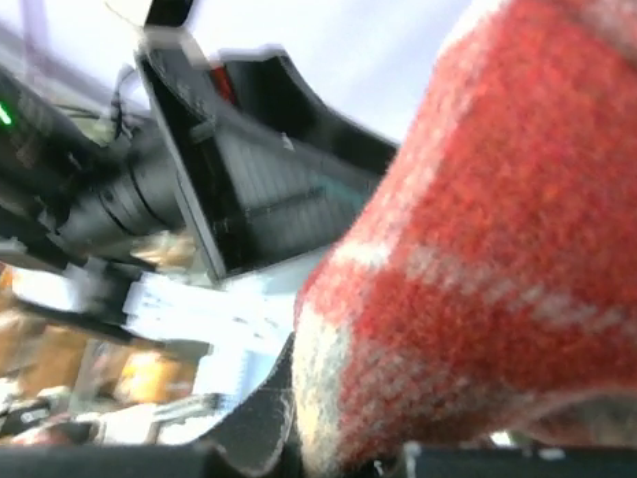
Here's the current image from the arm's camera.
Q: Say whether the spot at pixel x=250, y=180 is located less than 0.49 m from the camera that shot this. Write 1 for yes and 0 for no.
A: 1
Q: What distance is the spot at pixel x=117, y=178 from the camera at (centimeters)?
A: 28.5 cm
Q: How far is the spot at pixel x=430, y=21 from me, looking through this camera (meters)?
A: 0.550 m
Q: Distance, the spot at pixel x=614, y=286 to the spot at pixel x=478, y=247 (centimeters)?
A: 1.8 cm
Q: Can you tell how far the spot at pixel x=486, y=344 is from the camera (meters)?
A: 0.069 m
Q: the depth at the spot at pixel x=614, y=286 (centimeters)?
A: 6.7 cm
